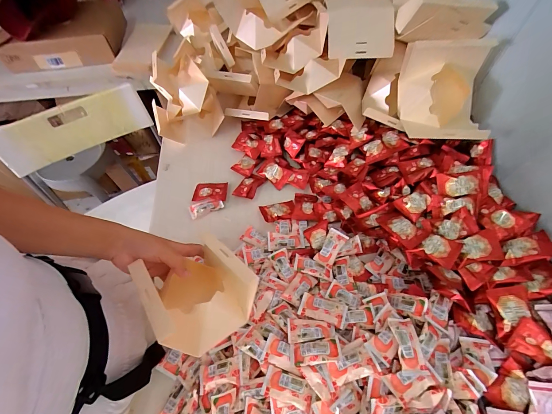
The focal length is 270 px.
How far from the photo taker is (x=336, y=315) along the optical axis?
435 millimetres

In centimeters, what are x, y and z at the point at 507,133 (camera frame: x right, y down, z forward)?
(41.3, -13.1, 48.1)

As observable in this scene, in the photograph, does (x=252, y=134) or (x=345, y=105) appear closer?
(x=345, y=105)

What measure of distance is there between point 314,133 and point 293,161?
8.5 cm

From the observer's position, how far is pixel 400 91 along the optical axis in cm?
57.3

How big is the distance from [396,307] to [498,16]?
53.9 centimetres

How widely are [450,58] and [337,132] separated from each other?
0.814ft

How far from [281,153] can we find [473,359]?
52.7cm

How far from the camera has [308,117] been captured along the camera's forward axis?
69.3 cm

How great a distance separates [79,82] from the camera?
877 mm

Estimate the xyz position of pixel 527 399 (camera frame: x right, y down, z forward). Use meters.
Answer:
(0.337, 0.258, 0.362)

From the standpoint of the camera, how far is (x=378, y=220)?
1.654 feet

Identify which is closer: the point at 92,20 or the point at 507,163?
the point at 507,163

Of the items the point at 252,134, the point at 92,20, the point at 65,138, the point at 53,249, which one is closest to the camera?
the point at 53,249

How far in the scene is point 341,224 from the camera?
573 mm

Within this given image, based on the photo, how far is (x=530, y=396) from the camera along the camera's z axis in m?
0.362

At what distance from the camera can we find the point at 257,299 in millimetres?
473

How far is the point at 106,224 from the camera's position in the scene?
0.353 m

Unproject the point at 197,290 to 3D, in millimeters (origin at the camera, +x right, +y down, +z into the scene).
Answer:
(-120, 128, 413)

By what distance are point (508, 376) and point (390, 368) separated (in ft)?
0.540

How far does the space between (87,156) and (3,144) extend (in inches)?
13.23

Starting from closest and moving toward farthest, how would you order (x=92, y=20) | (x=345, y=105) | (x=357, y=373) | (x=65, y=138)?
(x=357, y=373), (x=345, y=105), (x=65, y=138), (x=92, y=20)
